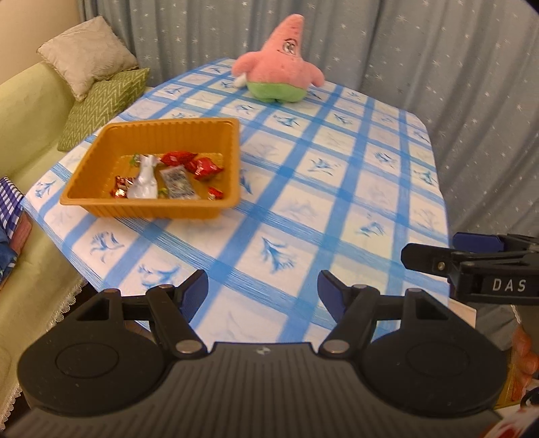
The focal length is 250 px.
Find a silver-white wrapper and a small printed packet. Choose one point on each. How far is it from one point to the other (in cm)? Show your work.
Silver-white wrapper: at (144, 182), depth ≈ 36.7 cm
Small printed packet: at (177, 184), depth ≈ 38.0 cm
Offset across the image ≈ 5.3 cm
Depth offset = 38.0 - 36.7 = 1.3 cm
Distance = √(offset across the image² + depth offset²) = √(5.3² + 1.3²) = 5.5 cm
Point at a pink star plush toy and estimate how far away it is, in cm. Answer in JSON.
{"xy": [280, 74], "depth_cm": 53.6}
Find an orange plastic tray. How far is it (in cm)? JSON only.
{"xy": [153, 206], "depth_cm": 30.1}
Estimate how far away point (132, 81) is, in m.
0.902
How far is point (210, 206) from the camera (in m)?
0.307
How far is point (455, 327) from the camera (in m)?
0.056
